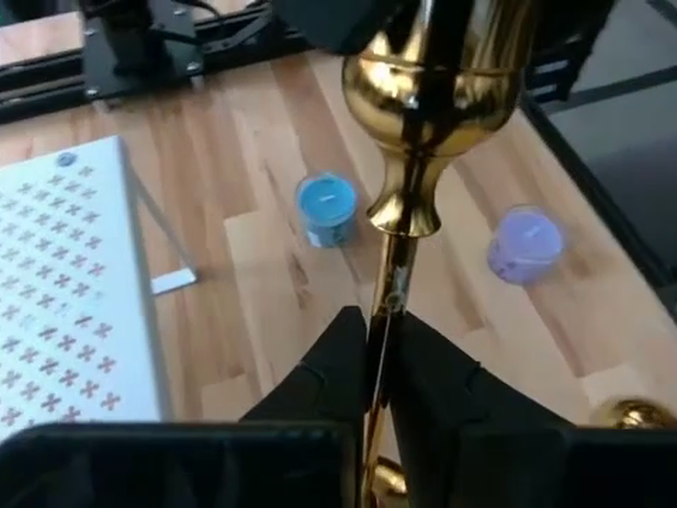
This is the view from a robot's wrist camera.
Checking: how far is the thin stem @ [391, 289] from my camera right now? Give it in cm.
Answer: Somewhere near 9.3 cm.
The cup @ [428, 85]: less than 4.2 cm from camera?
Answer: nope
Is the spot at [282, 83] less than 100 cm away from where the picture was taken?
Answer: yep
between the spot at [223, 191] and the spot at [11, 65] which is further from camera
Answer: The spot at [11, 65], it's more distant.
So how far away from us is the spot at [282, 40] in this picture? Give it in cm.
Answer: It's roughly 52.1 cm from the lens.
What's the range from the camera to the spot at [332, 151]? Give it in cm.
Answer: 45.0 cm, roughly.
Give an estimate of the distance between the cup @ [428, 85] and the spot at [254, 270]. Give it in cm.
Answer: About 33.0 cm apart.
